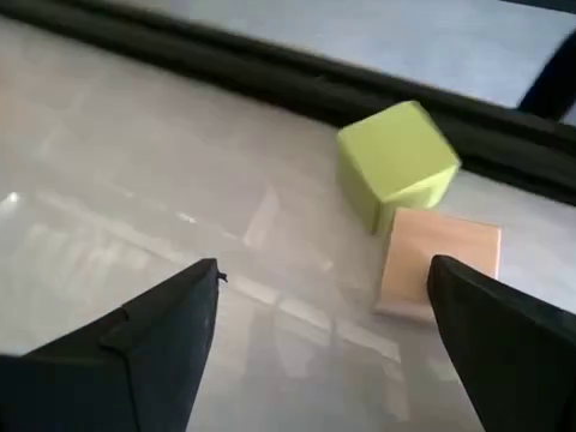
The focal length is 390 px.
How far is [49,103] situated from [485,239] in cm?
19.5

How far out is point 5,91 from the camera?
0.621ft

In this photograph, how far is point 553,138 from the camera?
13.5cm

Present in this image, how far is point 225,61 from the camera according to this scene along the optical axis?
17.5cm

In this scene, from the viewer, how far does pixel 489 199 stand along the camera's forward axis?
0.476ft

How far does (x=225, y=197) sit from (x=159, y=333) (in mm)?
92

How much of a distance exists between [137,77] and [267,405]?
6.11 inches

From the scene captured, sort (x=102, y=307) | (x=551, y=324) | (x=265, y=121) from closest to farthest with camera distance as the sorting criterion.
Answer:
(x=551, y=324) < (x=102, y=307) < (x=265, y=121)

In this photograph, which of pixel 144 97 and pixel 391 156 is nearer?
pixel 391 156

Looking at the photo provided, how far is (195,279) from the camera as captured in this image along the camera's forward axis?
0.293 feet

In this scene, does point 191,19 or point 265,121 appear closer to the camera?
point 265,121

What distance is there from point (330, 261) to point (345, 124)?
5.9 centimetres

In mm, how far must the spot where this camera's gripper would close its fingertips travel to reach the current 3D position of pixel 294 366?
38

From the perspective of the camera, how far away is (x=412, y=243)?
119mm

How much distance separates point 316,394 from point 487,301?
2.65 inches

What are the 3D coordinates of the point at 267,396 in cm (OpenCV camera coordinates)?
(-0.7, 5.9, 12.6)

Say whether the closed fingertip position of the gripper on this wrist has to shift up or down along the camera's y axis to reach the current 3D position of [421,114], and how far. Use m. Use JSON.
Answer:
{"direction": "up", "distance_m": 0.051}

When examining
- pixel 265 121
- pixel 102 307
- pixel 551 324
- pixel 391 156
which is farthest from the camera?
pixel 265 121

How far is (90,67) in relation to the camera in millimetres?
190

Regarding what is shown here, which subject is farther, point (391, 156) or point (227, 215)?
point (227, 215)

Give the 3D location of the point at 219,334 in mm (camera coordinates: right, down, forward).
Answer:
(-24, 41, 135)

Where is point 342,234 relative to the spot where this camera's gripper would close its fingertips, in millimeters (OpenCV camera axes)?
(11, -11, 36)

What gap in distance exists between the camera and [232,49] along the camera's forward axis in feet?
0.582

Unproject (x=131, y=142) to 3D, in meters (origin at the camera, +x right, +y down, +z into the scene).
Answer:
(-0.069, -0.033, 0.170)

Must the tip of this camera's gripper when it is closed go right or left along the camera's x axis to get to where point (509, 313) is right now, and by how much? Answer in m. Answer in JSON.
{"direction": "right", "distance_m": 0.033}

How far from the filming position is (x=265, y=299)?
5.44 inches

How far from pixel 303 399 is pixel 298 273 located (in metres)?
0.042
